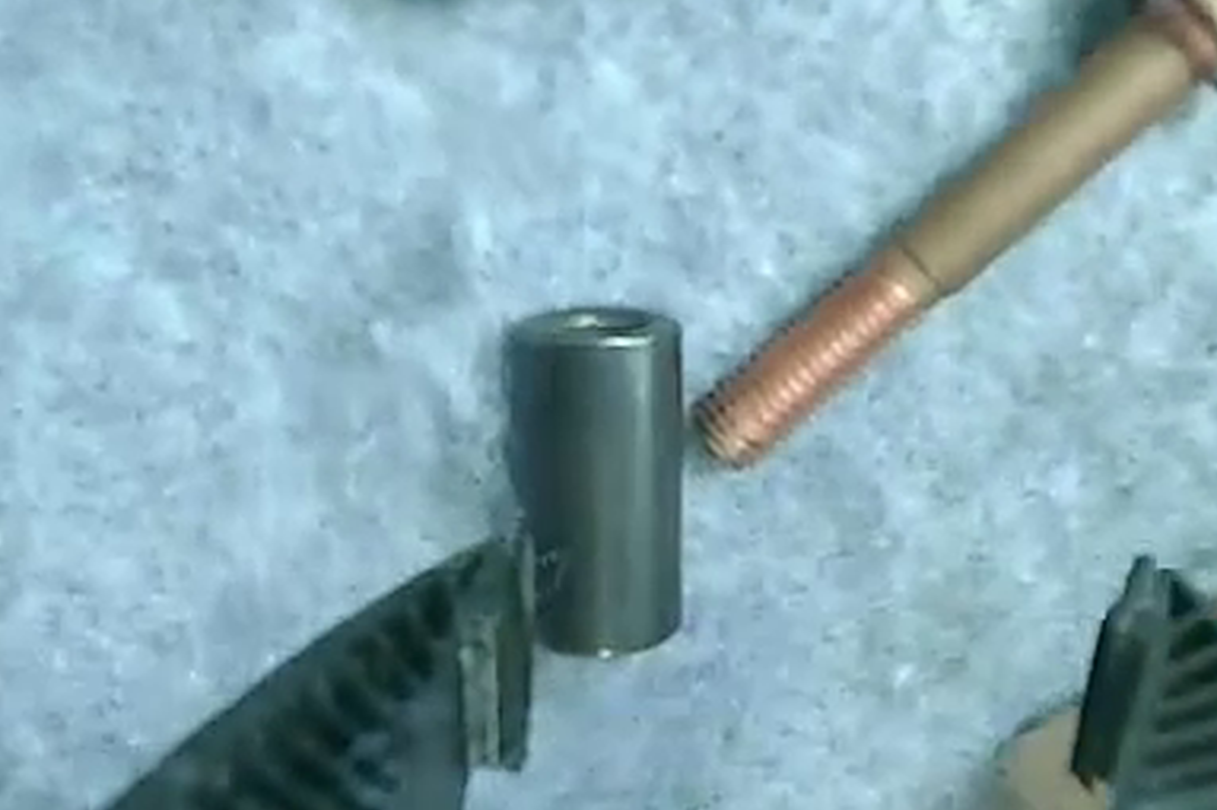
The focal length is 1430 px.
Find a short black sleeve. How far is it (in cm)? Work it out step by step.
Pixel: (598, 474)
Opposite edges: (591, 309), (602, 656)
Size in the image = √((602 − 591)² + (656 − 309)²) = 347 px
True size ≈ 3.7 cm
Distance = focal length × true size / size in the image = 1430 × 3.7 / 347 = 15.2 cm
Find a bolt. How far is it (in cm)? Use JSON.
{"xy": [1012, 173], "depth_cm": 15.2}
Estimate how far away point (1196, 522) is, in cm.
16.9
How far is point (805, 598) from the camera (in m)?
0.17
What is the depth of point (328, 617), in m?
0.16
